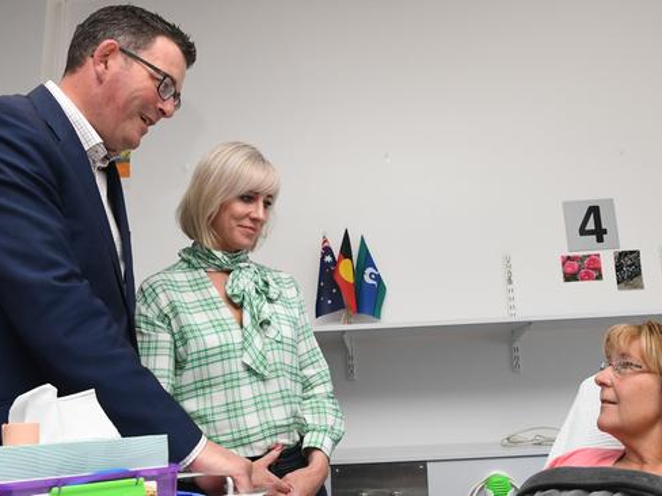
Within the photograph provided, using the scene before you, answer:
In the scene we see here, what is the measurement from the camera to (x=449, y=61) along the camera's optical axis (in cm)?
311

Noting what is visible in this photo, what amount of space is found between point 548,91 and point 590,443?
1844 millimetres

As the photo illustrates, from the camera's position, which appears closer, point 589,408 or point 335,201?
point 589,408

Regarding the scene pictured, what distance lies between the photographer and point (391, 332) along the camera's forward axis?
9.01 feet

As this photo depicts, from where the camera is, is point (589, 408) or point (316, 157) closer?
point (589, 408)

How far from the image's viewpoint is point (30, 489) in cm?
66

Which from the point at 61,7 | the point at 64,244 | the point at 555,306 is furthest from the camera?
the point at 61,7

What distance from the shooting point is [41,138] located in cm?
107

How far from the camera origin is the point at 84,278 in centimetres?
106

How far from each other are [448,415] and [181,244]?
4.36 ft

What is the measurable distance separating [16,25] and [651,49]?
111 inches

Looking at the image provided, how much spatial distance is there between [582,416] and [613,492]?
0.47 m

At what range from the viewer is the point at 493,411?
2820 millimetres

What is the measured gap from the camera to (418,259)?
2933 mm

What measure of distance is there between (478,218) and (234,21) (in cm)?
142

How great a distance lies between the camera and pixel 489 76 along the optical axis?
3.08 meters

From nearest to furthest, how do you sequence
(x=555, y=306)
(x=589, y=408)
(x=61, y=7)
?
(x=589, y=408) < (x=555, y=306) < (x=61, y=7)

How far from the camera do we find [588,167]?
2.96m

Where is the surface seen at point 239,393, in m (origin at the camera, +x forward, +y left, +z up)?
(1.50, 0.19, -0.31)

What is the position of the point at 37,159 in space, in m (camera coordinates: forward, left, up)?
(1.05, 0.43, 0.13)

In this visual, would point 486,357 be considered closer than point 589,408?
No

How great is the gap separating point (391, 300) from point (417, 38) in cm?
118

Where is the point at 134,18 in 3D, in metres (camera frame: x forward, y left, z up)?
(1.30, 0.35, 0.42)
